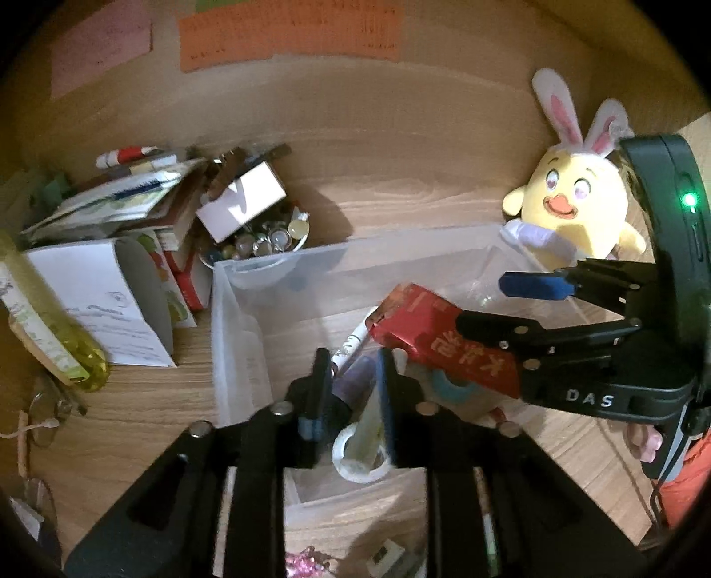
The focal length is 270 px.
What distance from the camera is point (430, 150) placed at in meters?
0.28

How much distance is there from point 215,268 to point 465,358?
0.18 metres

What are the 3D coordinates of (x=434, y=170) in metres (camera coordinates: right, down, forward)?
(0.095, -0.140, 0.296)

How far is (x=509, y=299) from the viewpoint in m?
0.25

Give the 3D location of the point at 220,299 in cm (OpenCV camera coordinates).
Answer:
(-8.1, 0.7, 15.0)

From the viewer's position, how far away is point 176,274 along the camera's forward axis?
190mm

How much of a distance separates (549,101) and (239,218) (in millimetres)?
380

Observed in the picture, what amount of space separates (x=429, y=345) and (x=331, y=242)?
0.624 ft

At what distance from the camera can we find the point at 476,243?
242 mm

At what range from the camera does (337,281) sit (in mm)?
218

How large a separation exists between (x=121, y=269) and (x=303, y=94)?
21.2cm

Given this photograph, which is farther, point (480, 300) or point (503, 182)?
point (503, 182)

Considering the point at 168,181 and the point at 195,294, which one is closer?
the point at 168,181

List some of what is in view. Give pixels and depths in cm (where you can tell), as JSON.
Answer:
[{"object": "clear plastic bin", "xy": [236, 311]}, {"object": "white pen", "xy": [351, 347], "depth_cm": 20.6}, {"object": "pale green tube", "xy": [367, 434]}, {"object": "yellow bunny-eared plush", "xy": [573, 214], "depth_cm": 22.7}, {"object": "yellow-green bottle", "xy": [49, 338]}, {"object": "red envelope", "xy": [440, 338], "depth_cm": 19.3}]

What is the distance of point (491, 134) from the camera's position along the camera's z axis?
269 mm

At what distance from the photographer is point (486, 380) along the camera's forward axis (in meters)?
0.16

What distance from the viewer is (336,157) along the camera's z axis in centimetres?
26.1
